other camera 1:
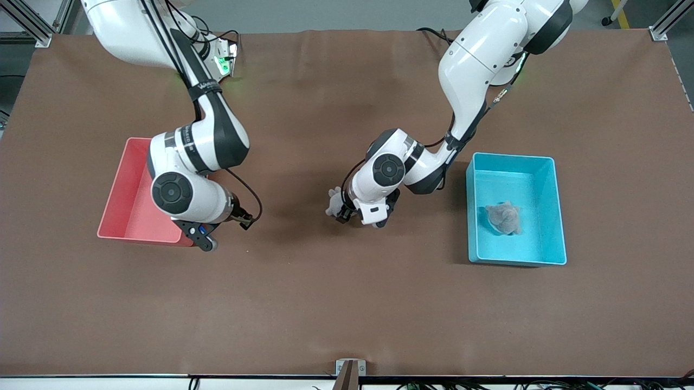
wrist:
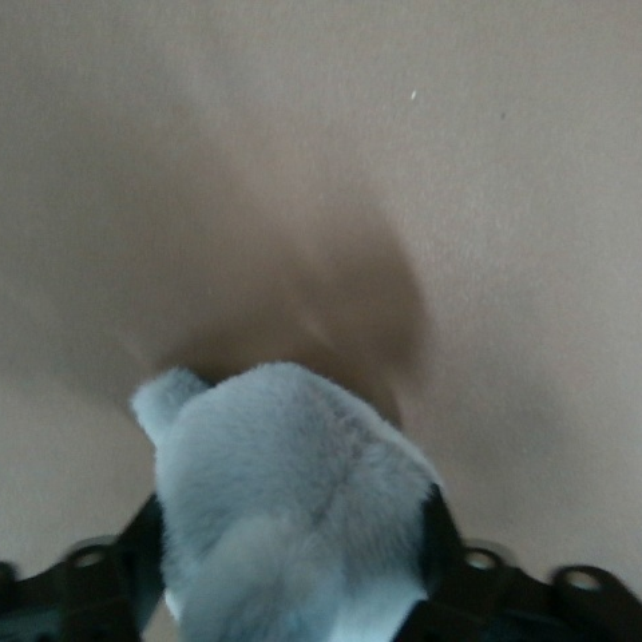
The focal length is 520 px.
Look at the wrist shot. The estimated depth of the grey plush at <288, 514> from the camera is 0.12 meters.
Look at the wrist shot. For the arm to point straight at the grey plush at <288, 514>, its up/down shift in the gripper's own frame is 0.02 meters up.
